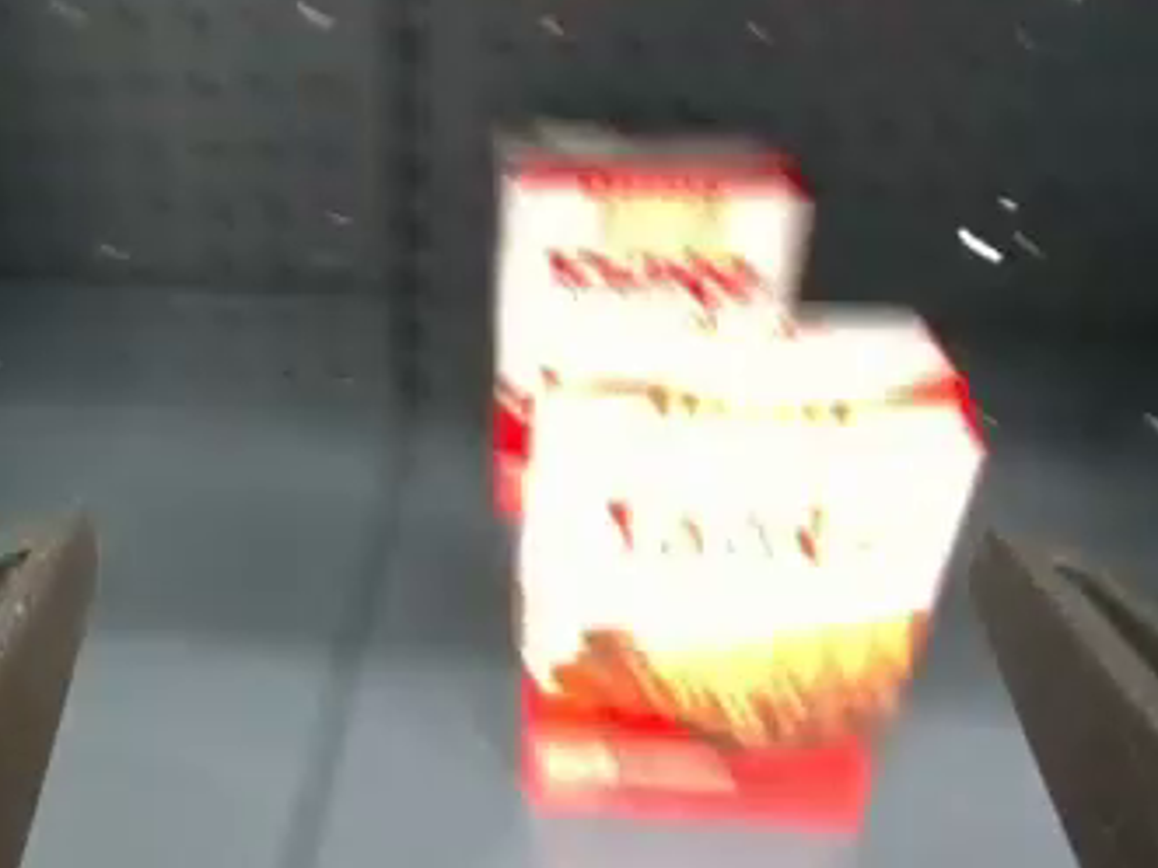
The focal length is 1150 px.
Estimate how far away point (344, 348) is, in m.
0.51
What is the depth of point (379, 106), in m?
0.46
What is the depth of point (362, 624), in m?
0.41
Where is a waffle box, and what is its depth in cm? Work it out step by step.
Position in the image: (750, 488)
Edge pixels: (518, 547), (941, 577)
Size in the image = sqrt((941 - 518)^2 + (577 - 547)^2) = 424 px
Actual size: about 11.3 cm
Distance = focal length * actual size / size in the image = 1150 * 11.3 / 424 = 30.6 cm
